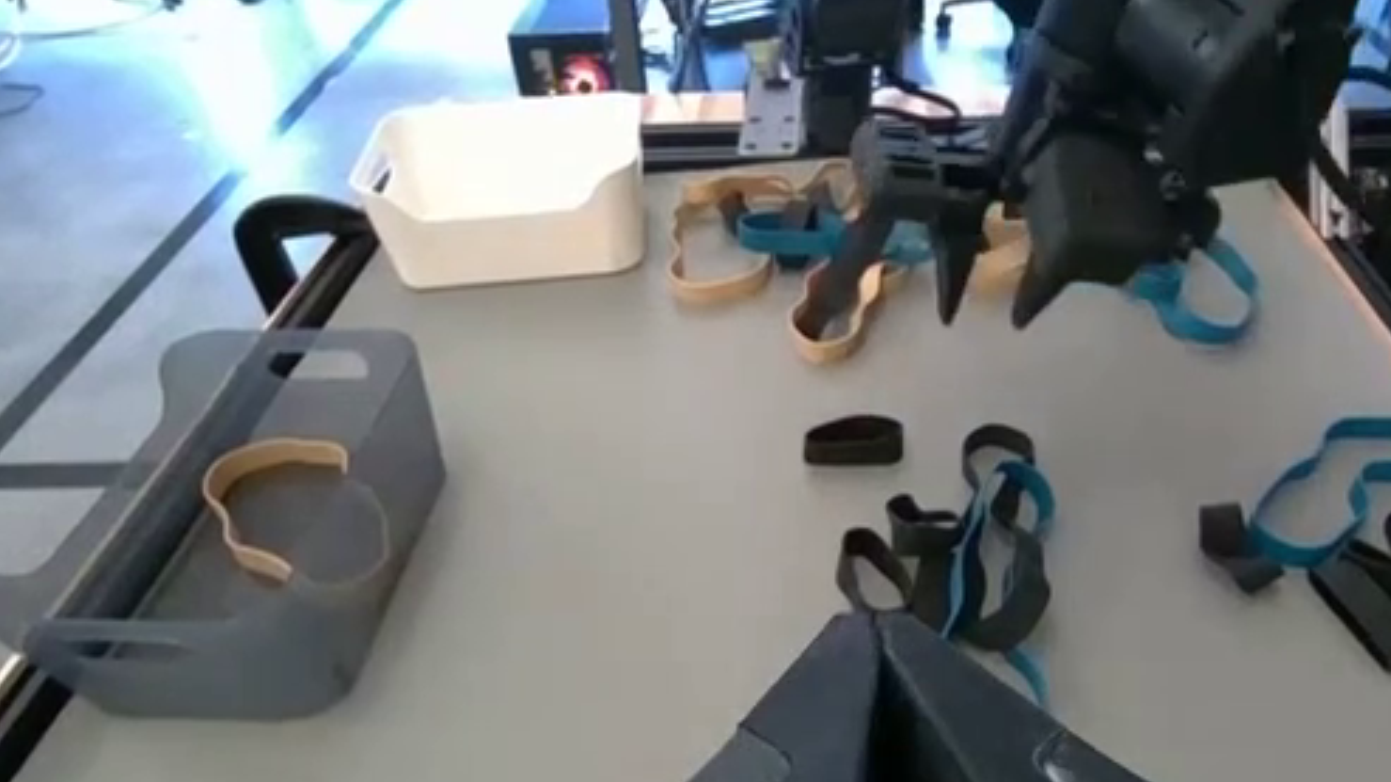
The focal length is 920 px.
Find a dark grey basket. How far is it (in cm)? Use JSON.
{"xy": [235, 647], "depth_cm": 36.5}
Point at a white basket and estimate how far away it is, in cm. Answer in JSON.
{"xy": [492, 182], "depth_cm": 73.9}
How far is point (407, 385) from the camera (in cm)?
46.5
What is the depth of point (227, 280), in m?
2.309
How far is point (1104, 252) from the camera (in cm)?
36.1
